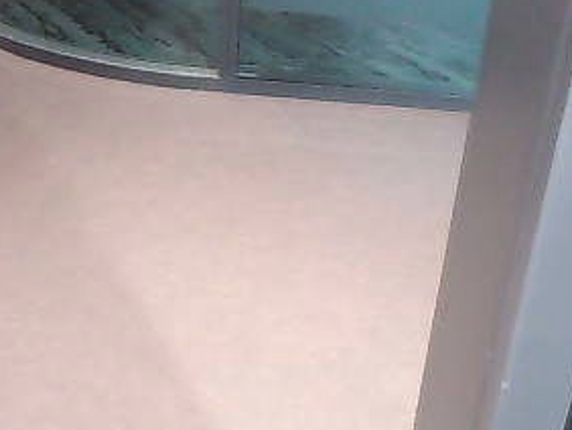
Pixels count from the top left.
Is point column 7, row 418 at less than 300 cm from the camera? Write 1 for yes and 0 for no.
1

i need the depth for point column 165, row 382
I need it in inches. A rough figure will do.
The depth is 58 in.

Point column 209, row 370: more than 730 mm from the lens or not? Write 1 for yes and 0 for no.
1

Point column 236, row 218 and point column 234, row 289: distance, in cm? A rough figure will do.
It comes to 27 cm.

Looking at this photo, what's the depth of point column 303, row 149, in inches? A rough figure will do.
Looks like 90 in.

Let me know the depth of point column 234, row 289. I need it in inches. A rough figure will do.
Depth: 68 in.

